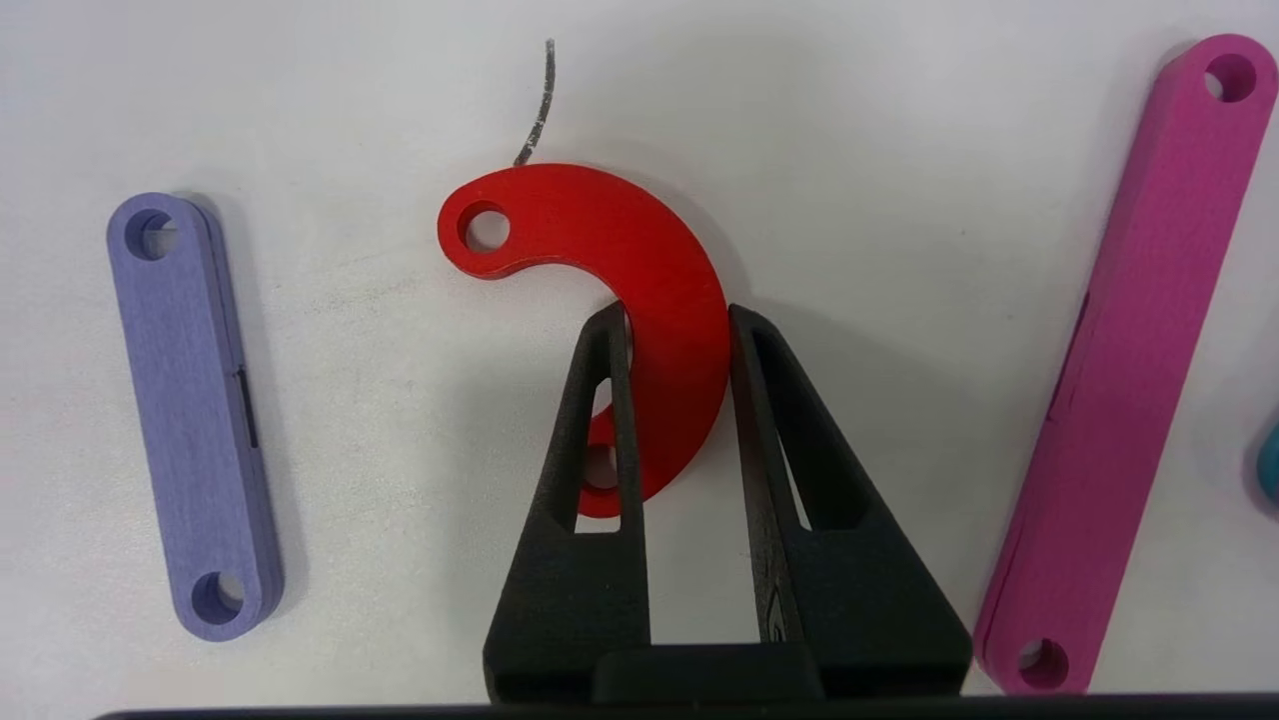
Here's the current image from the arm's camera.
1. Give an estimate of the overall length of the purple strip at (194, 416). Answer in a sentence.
I'd guess 87 millimetres.
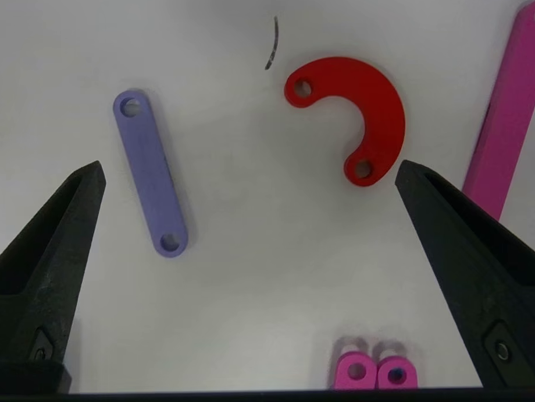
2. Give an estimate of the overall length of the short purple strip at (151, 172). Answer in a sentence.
I'd guess 88 millimetres.
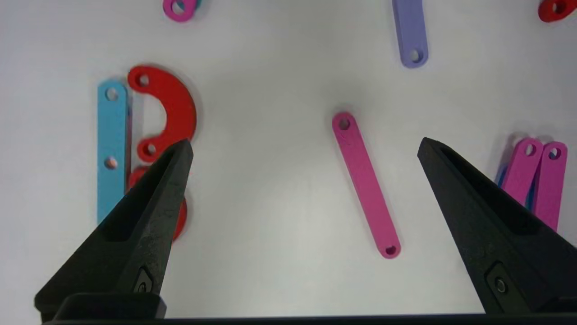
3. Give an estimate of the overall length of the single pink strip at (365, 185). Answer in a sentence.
I'd guess 130 millimetres.
